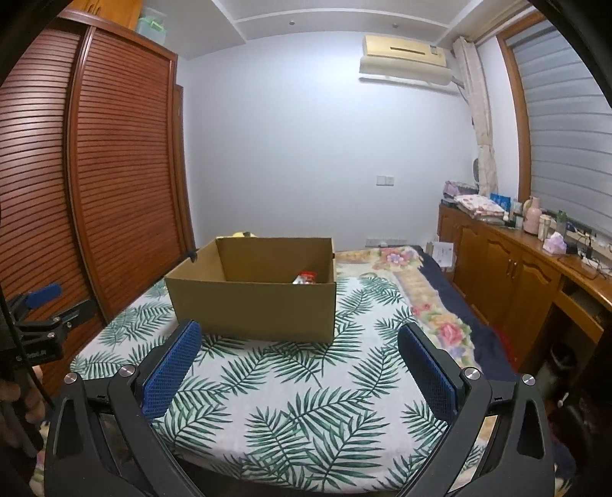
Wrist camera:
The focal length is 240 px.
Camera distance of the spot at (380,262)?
134.9 centimetres, roughly.

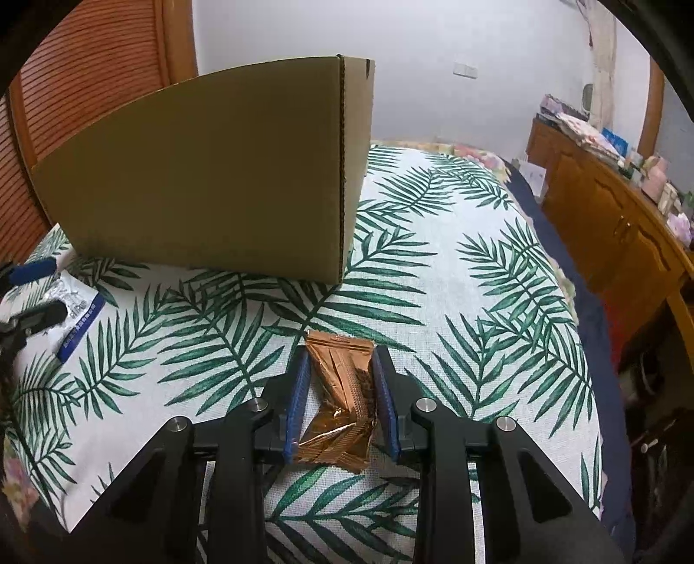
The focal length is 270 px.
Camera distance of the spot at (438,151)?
98.4 centimetres, roughly.

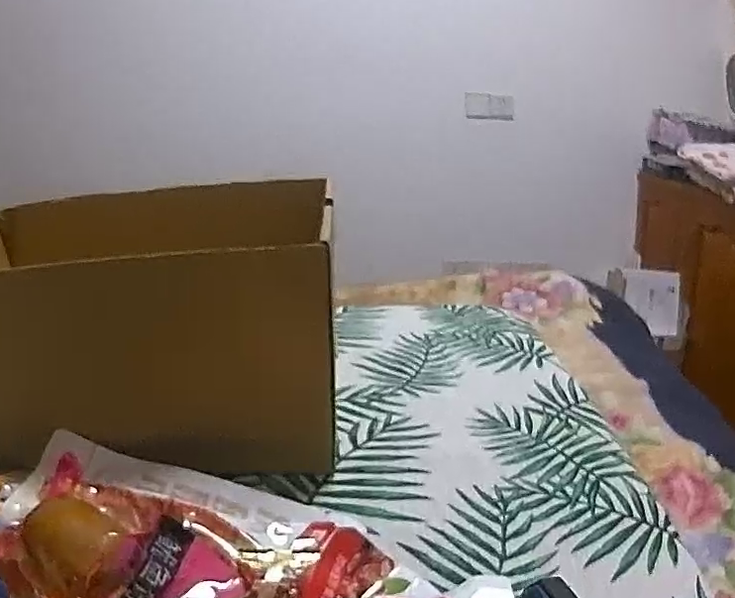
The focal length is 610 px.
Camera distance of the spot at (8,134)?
197.2 centimetres, roughly.

